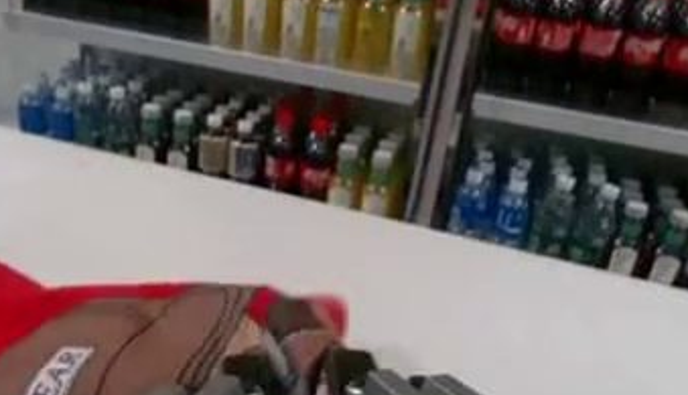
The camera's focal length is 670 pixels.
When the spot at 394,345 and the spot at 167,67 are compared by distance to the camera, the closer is the spot at 394,345.
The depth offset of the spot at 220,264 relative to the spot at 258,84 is -1.18 metres.
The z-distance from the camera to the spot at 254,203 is 0.50 metres.
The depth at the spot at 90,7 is 1.39 metres.
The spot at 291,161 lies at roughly 1.38 metres from the camera.
